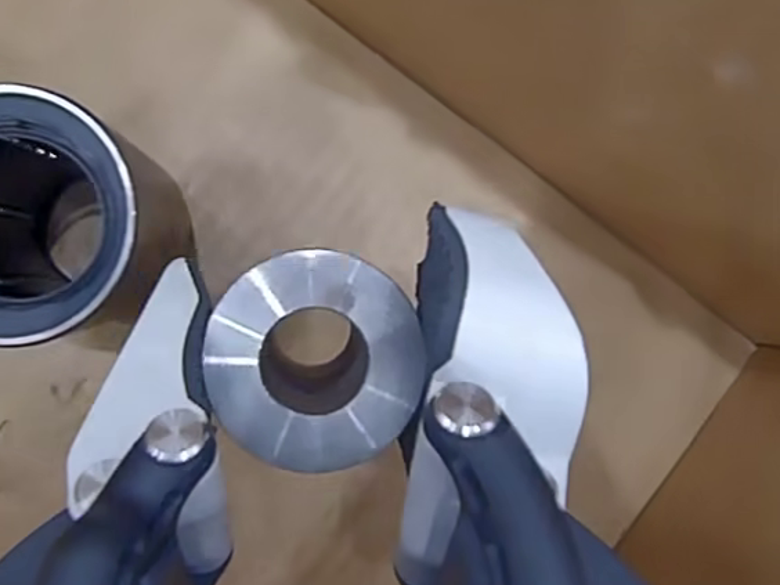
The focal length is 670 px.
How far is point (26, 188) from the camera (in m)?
0.162
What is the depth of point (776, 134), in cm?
11.0
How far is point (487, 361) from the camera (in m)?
0.090
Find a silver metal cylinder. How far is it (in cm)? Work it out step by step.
Position in the image: (295, 407)
Endpoints: (292, 252), (335, 469)
Size in pixels = √((335 - 292)² + (469 - 252)²) = 221 px
Actual size ≈ 3.5 cm
Depth = focal length · actual size / size in pixels = 670 · 3.5 / 221 = 10.6 cm
